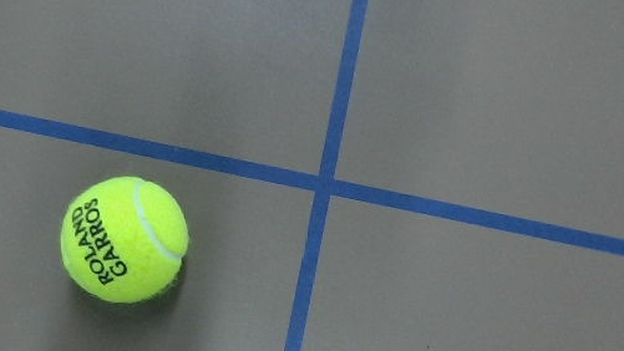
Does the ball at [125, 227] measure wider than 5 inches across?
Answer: No.
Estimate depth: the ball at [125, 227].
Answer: About 11.6 inches.
